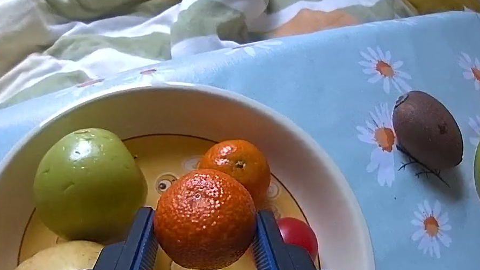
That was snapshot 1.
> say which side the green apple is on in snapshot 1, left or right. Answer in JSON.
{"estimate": "left"}
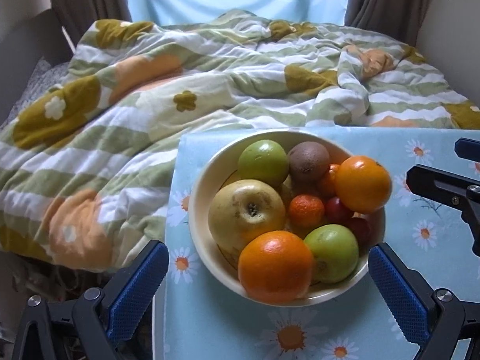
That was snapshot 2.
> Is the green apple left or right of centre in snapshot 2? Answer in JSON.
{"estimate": "right"}
